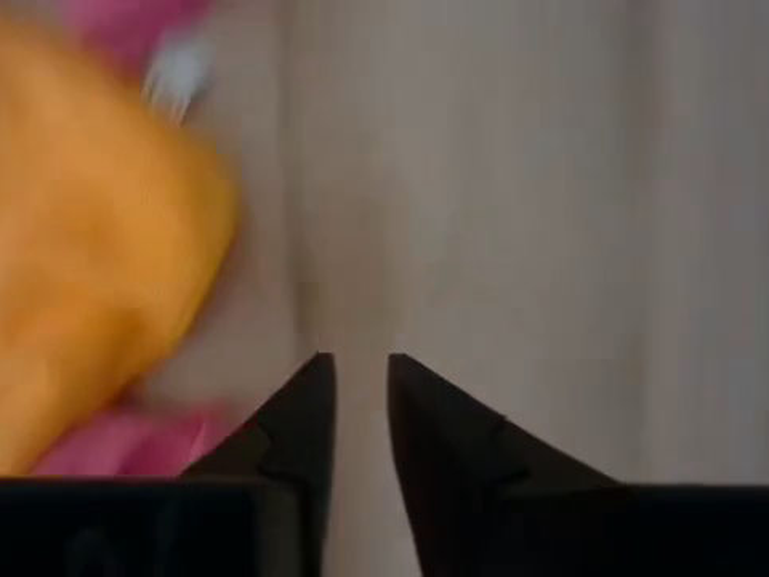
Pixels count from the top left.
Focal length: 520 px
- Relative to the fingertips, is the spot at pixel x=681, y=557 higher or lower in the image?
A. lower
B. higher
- A.
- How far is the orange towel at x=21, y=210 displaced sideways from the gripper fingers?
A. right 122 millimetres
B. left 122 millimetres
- B.
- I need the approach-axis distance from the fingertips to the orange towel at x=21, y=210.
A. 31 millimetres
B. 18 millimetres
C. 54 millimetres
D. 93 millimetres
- D.
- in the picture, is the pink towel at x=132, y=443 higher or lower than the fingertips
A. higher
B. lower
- B.
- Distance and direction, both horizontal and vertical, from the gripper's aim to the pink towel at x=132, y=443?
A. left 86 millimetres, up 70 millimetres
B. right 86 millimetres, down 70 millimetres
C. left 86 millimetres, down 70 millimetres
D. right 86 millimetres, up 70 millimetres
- C.
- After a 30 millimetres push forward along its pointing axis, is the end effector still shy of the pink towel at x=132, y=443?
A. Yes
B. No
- A.
